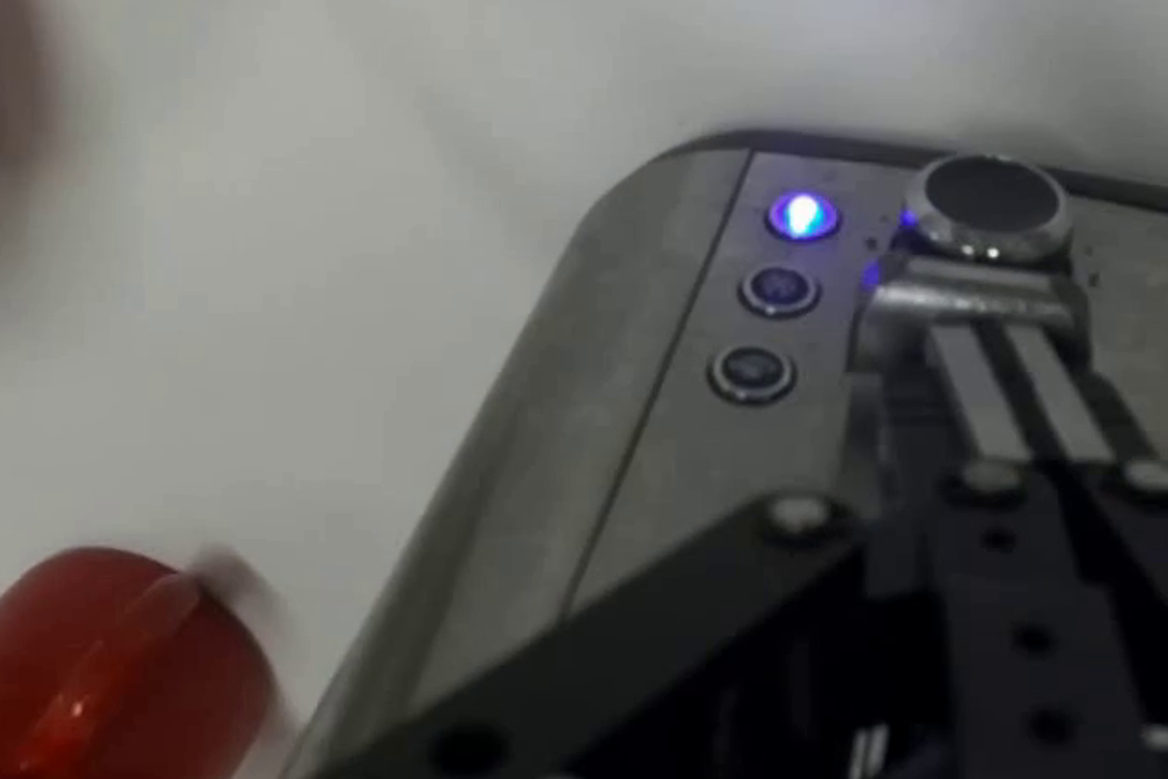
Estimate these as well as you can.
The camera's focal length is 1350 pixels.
<question>Would shoving the slider rightward bring it closer to the middle of the picture?</question>
<answer>no</answer>
<question>Would pulling the dial to the right bring it closer to the centre of the photo?</question>
<answer>no</answer>
